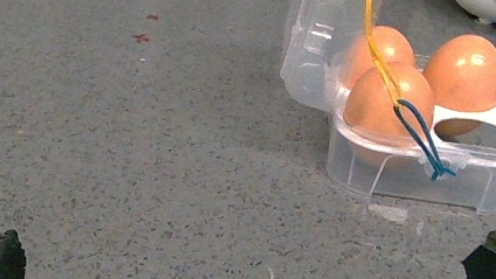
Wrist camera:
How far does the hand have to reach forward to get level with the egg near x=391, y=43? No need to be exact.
20 centimeters.
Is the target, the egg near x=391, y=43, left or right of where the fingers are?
Right.
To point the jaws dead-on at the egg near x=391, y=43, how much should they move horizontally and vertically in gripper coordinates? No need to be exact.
10 centimeters to the right, 3 centimeters down.
